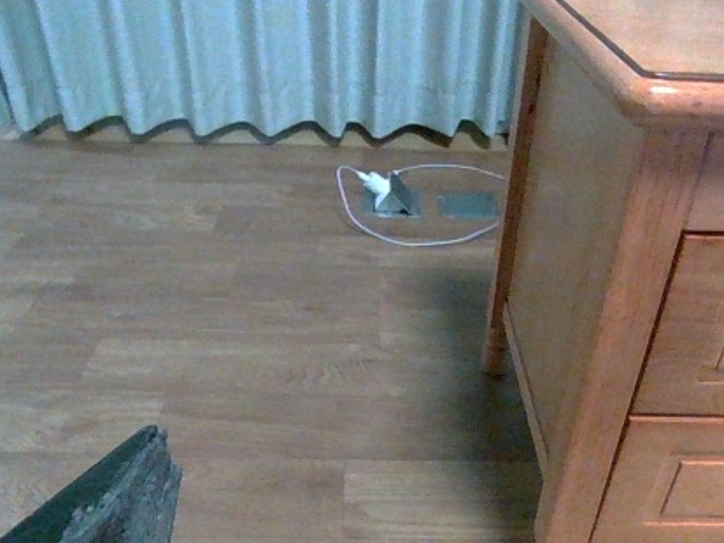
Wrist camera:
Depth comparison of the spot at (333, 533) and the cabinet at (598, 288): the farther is the spot at (333, 533).
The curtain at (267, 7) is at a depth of 159 cm.
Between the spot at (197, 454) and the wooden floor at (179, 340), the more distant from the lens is the wooden floor at (179, 340).
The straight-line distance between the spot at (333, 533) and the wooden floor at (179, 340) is 43 cm.
